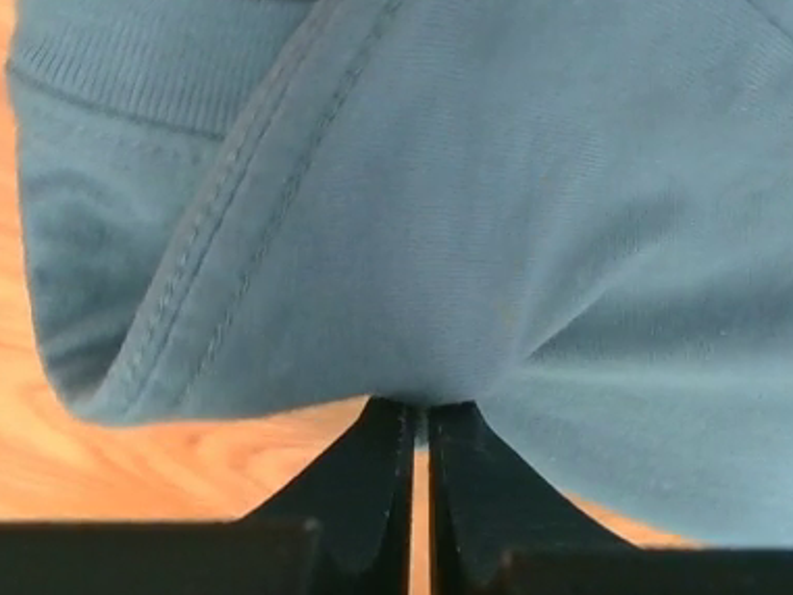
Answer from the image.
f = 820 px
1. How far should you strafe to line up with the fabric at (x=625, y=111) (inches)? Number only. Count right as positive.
1.3
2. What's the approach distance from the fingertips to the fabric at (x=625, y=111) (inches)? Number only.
1.0
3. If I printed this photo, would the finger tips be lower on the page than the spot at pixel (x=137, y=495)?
no
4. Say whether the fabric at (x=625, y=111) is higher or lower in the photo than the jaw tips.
higher
